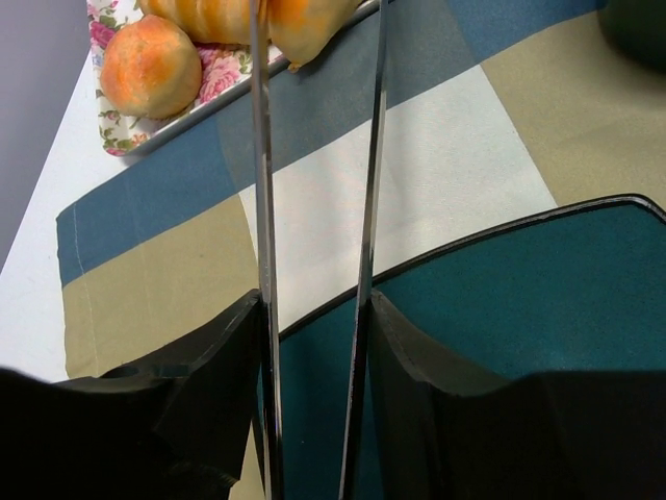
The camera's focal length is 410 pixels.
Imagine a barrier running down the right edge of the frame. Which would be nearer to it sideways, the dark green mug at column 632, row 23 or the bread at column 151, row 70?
the dark green mug
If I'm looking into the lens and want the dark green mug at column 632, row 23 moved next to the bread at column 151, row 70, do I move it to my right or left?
right
